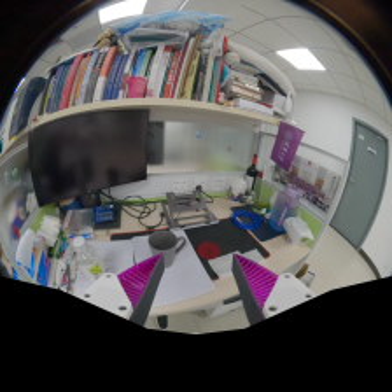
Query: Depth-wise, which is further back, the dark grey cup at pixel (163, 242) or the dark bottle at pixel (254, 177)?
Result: the dark bottle
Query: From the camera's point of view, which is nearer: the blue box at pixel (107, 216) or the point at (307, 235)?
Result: the point at (307, 235)
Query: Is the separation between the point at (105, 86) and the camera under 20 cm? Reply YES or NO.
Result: NO
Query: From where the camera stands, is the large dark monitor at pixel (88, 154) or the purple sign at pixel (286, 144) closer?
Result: the large dark monitor
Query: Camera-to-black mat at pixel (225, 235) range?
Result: 61.9 cm
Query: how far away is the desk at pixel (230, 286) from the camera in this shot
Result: 40.0 cm
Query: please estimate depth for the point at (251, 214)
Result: 76.4 cm
